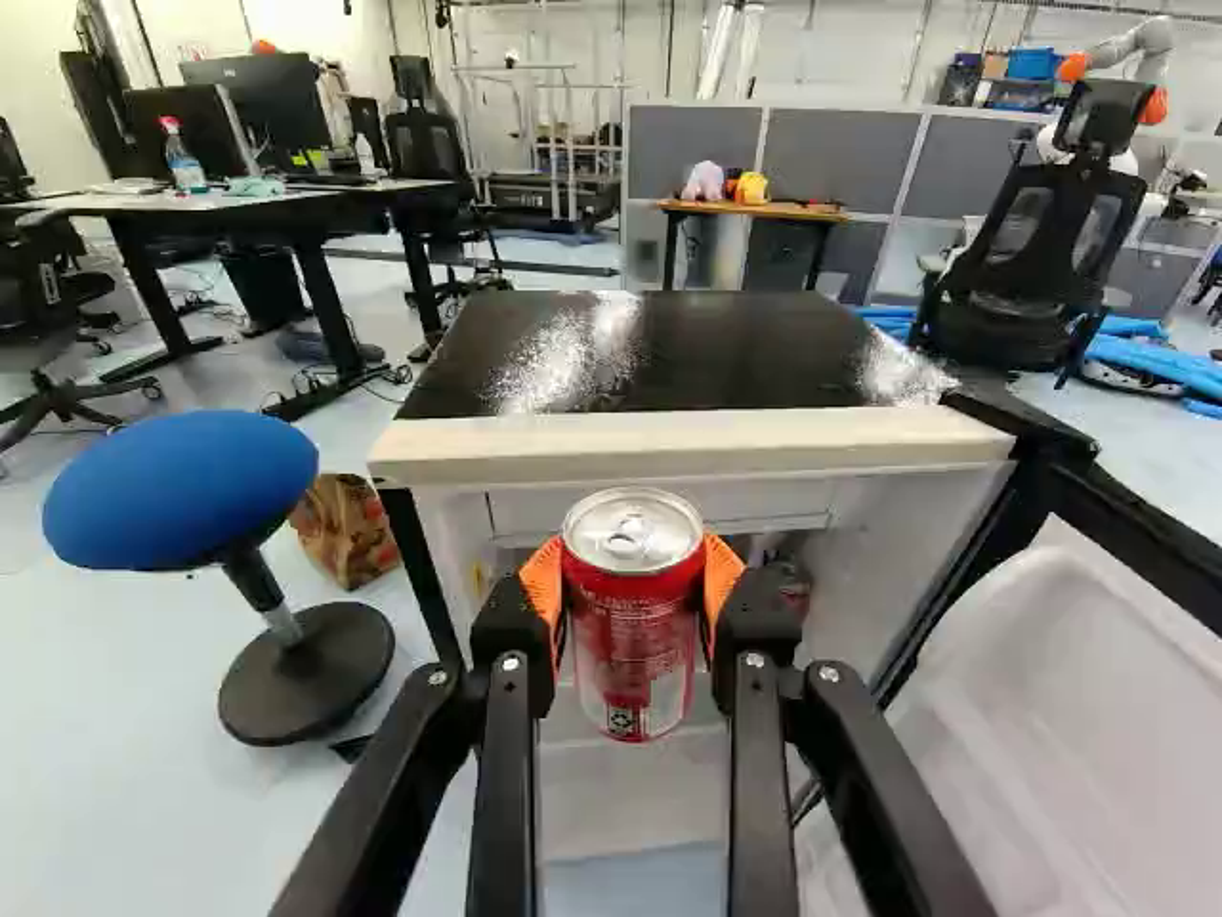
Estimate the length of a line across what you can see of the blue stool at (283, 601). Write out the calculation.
Physical size ≈ 57.9 cm
Edges: (119, 432), (372, 693)
Apparent size = sqrt((372 - 119)^2 + (693 - 432)^2) = 363 px
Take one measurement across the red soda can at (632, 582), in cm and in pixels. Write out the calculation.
Physical size ≈ 10.8 cm
Edges: (632, 488), (632, 742)
Apparent size = 742 - 488 = 254 px
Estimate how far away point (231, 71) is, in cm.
160.4
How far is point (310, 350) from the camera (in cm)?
241.4
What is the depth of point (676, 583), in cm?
16.3
